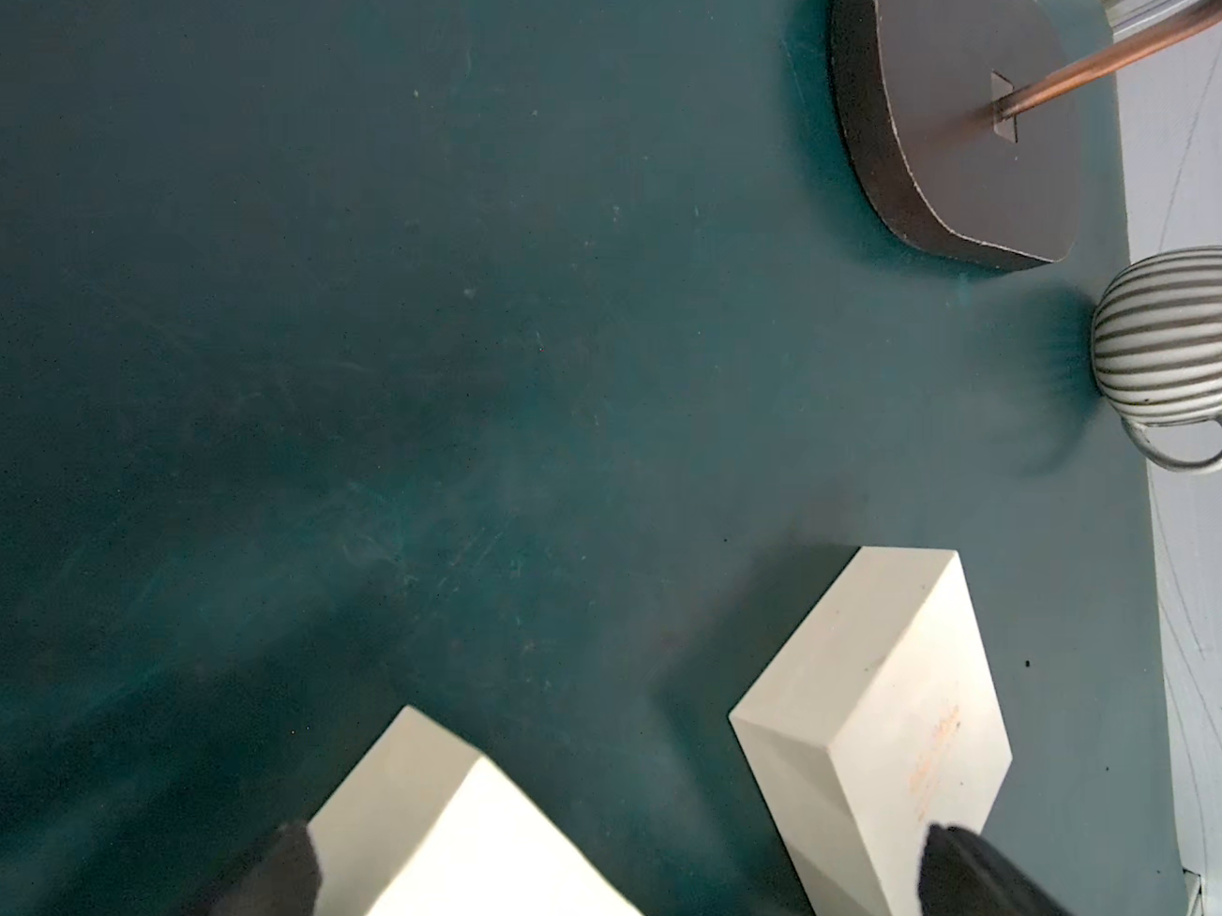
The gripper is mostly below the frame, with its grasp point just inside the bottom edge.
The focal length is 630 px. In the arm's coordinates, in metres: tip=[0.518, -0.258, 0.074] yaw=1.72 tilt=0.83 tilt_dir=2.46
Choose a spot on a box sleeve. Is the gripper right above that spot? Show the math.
Box sleeve: at (472, 899)
Where the gripper would land: (548, 822)
Gap right in the picture ≈ -0.014 m
Gap up in the picture ≈ -0.008 m
Picture right, in the arm's axes = (cos(yaw), sin(yaw)) = (cos(1.72), sin(1.72)) = (-0.149, 0.989)
Picture up, in the arm's axes = (-sin(yaw), cos(yaw)) = (-0.989, -0.149)
Move = gap right × picture right + gap up × picture up = -0.014 × (-0.149, 0.989) + (-0.008) × (-0.989, -0.149) = (0.010, -0.013) m
New position = tip + move = (0.518, -0.258) + (0.010, -0.013) = (0.528, -0.271) m
Distance to move = √(0.010² + (-0.013)²) = 0.016 m
Lined up (within 0.02 m)? 0.016 < 0.02, so yes
